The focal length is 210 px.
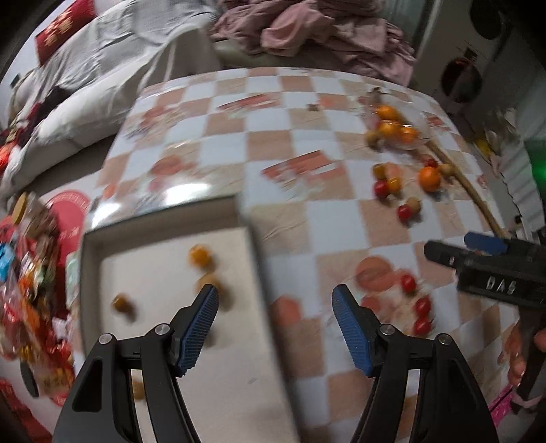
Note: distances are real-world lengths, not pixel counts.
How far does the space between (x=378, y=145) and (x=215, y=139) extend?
0.249 m

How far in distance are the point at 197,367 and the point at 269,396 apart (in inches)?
2.89

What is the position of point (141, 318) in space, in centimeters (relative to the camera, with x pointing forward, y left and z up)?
(17.6, 14.1, -9.0)

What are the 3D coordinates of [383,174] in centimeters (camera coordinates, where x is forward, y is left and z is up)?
(24.5, -14.4, 7.7)

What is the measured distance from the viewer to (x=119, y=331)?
167mm

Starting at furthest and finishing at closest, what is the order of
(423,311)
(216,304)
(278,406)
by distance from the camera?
(423,311)
(278,406)
(216,304)

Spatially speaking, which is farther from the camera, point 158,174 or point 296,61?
point 296,61

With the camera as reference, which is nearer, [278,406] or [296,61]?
[278,406]

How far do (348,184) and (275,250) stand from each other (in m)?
0.126

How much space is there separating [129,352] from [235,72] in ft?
1.629

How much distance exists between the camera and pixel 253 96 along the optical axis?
32.3 centimetres

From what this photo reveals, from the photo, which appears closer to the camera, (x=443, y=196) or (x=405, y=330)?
(x=405, y=330)

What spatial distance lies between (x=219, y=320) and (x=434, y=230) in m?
0.289

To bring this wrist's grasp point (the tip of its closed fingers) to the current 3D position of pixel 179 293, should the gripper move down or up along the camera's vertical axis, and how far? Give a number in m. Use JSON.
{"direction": "down", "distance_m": 0.026}

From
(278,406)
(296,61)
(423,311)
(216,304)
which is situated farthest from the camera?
(296,61)

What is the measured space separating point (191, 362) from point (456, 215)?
1.225ft

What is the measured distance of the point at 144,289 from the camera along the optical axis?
189 millimetres

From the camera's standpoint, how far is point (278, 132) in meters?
0.283

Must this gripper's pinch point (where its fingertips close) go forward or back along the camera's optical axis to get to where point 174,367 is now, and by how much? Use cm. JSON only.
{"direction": "back", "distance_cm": 7.0}

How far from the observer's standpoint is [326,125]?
29.4 cm

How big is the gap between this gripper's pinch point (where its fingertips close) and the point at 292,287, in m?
0.075

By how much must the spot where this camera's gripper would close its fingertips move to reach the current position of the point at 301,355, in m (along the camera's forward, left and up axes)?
(0.044, -0.025, -0.082)

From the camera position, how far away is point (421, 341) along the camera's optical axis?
6.4cm

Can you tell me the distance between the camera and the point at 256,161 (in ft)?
0.852

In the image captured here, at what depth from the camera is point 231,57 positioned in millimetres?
628

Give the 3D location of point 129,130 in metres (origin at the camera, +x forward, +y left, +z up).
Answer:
(0.294, 0.276, 0.194)

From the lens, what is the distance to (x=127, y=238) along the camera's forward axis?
0.690 feet
